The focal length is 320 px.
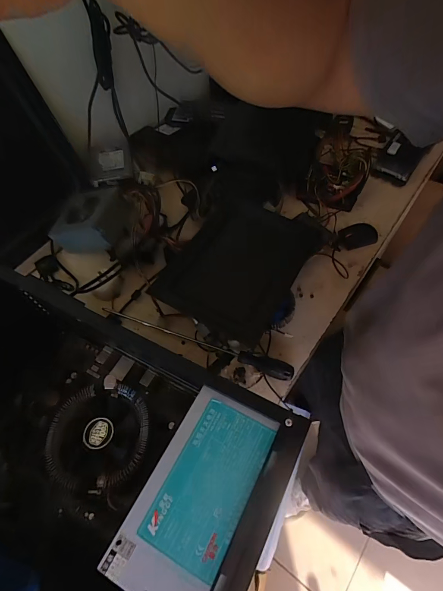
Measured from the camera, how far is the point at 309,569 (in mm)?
997

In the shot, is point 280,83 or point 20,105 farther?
point 20,105

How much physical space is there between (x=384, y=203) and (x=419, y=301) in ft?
1.942

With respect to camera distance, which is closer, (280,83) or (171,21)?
(171,21)

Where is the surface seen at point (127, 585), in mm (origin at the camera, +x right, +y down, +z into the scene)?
(-57, 176, 197)

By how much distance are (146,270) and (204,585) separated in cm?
55.9

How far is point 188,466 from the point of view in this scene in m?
0.230

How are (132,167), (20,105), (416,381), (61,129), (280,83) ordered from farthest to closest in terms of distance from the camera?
(132,167) → (61,129) → (20,105) → (416,381) → (280,83)

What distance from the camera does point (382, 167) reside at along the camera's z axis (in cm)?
79.2

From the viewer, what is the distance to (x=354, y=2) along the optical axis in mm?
206

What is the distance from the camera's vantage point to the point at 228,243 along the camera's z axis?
674 mm

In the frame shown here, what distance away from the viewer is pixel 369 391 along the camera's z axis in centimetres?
34.5

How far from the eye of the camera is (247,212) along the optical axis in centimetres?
71.8

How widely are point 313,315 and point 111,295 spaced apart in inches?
16.38

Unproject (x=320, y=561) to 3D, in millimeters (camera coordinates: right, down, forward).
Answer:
(321, 856, 1005)

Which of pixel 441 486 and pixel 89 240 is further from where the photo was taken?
pixel 89 240

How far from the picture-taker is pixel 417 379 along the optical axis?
26.0 cm

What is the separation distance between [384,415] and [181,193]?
2.073 feet

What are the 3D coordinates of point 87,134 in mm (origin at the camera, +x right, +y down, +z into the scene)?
(-279, -338, 703)

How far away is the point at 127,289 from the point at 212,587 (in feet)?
1.824

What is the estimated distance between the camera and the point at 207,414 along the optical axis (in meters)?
0.248

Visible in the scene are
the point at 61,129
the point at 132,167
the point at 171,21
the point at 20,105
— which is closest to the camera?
the point at 171,21

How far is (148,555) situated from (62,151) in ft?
2.402
